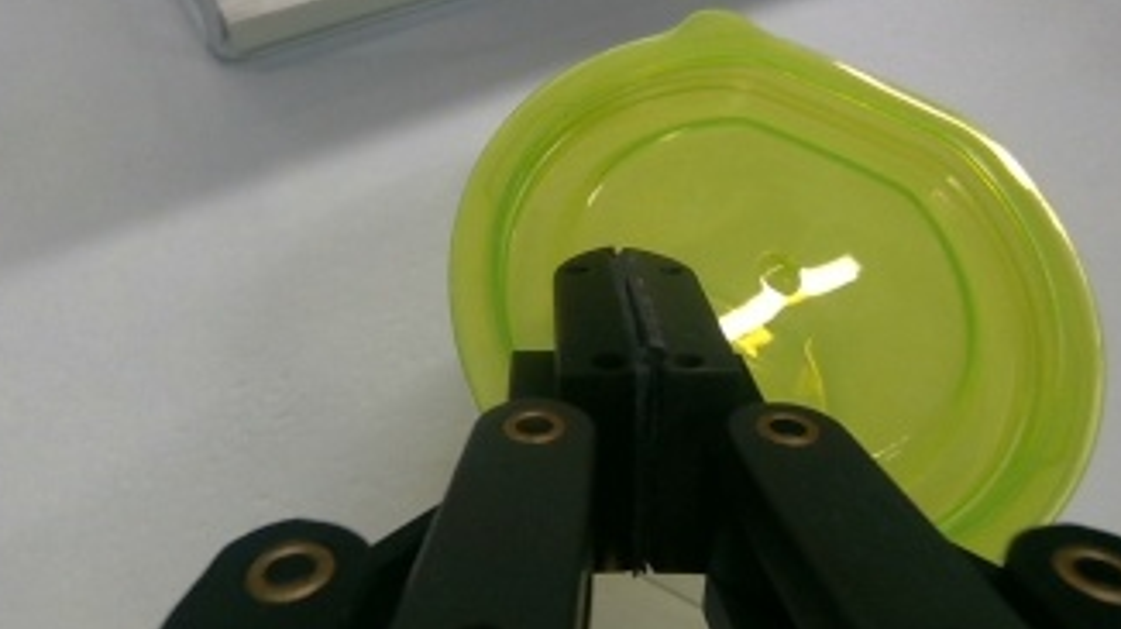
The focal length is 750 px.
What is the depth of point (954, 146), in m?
0.17
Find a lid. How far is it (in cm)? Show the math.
Location: (871, 317)
Edge pixels: (476, 172), (1103, 357)
Span in pixels = sqrt((1103 - 476)**2 + (357 - 172)**2) = 654 px
Physical span ~ 14.1 cm
Distance = focal length * physical span / span in pixels = 750 * 14.1 / 654 = 16.2 cm
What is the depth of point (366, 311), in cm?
17.6
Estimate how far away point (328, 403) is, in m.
0.16
